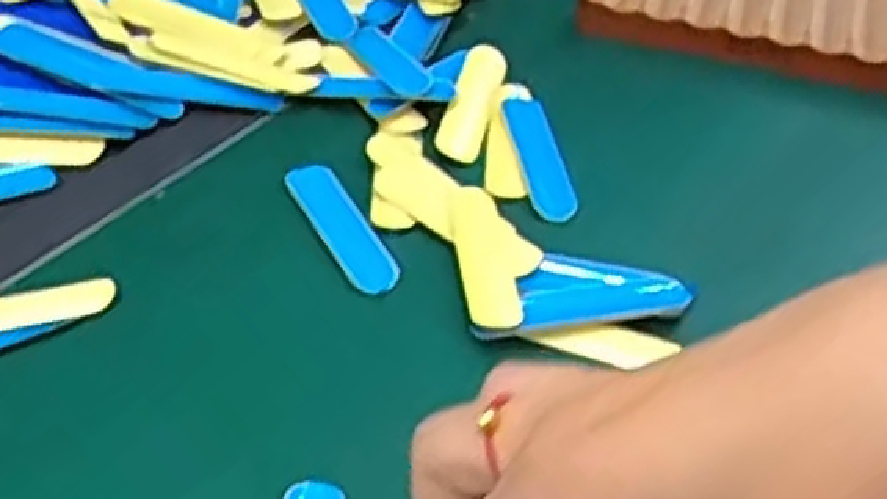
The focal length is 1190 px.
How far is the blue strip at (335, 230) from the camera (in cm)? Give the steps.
Edges: (297, 167), (386, 294)
Real size ≈ 4.8 cm
Size in pixels = sqrt((386 - 297)^2 + (294 - 167)^2) = 155 px
Depth = focal length * real size / size in pixels = 1190 * 4.8 / 155 = 36.9 cm
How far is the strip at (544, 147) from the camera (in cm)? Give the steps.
Edges: (514, 85), (561, 224)
Real size ≈ 4.9 cm
Size in pixels = sqrt((561 - 514)^2 + (224 - 85)^2) = 147 px
Depth = focal length * real size / size in pixels = 1190 * 4.9 / 147 = 39.7 cm
